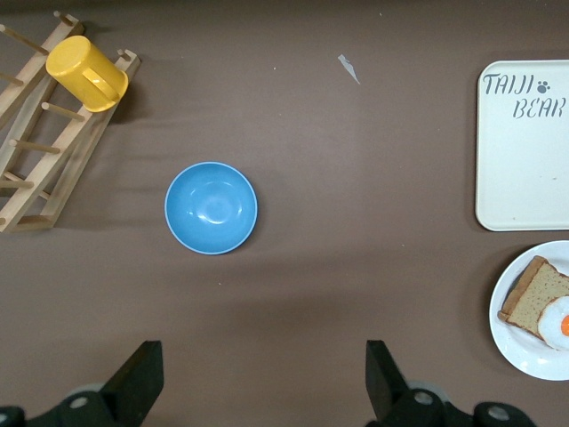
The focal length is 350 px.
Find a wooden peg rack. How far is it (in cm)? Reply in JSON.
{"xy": [60, 166], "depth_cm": 48.1}
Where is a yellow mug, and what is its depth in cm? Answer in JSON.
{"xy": [76, 62], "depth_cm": 42.1}
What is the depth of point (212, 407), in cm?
56.8
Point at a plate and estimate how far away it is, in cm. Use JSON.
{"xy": [522, 153], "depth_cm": 54.2}
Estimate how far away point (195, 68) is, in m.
0.535
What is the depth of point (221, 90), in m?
0.537
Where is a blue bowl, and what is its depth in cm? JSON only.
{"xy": [210, 205], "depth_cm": 53.5}
